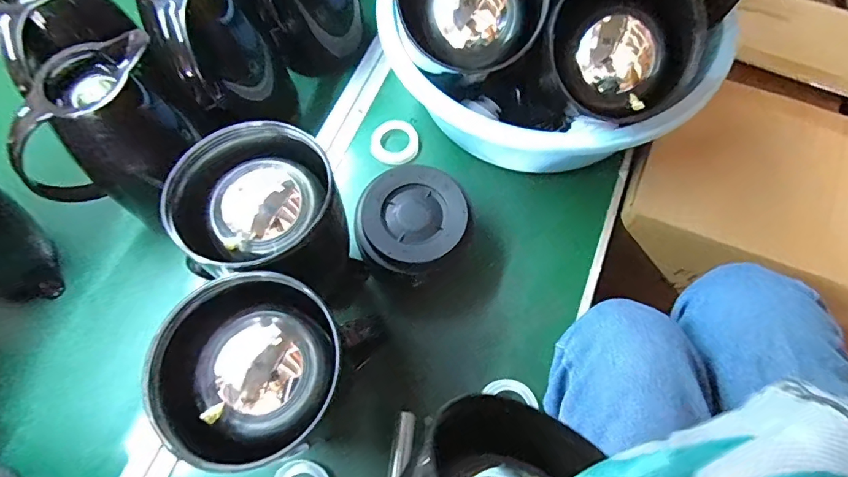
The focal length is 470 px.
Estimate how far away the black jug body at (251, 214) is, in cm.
45.7
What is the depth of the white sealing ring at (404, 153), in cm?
59.4
